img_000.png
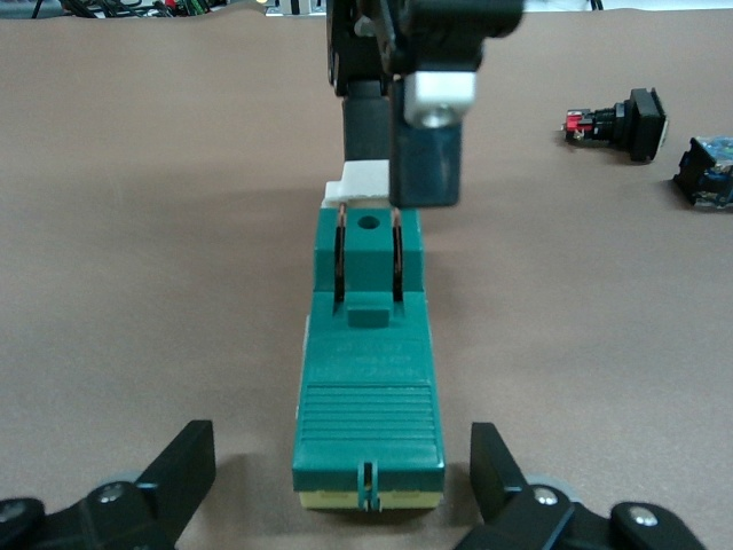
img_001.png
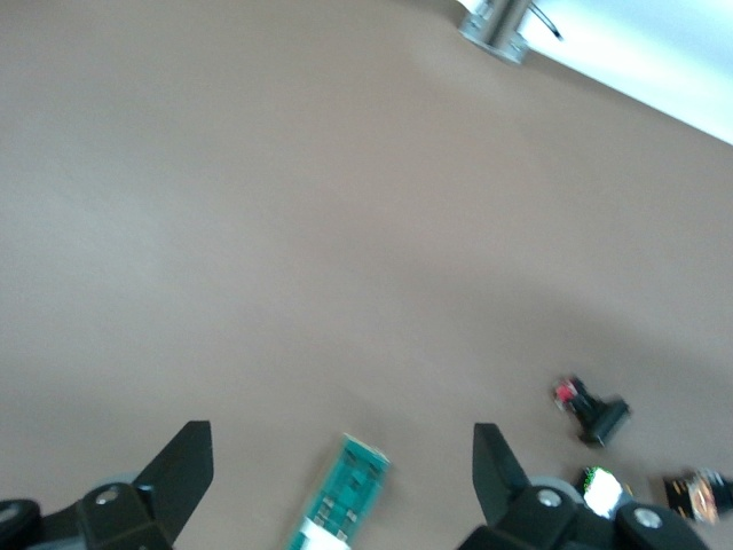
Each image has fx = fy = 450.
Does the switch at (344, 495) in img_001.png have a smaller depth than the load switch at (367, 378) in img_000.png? No
